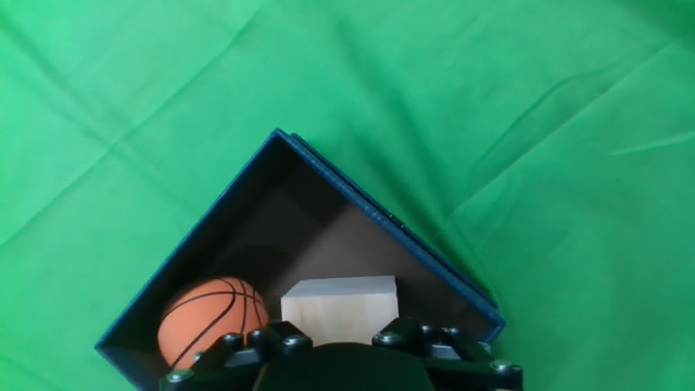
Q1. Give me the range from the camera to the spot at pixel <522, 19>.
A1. Its depth is about 31.1 centimetres.

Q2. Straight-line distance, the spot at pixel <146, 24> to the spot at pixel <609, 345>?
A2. Somewhere around 36.1 centimetres.

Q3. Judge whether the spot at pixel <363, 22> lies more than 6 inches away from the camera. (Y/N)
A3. Y

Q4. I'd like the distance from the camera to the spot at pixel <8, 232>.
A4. 33.4 centimetres from the camera.

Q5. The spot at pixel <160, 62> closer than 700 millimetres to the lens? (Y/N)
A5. Y

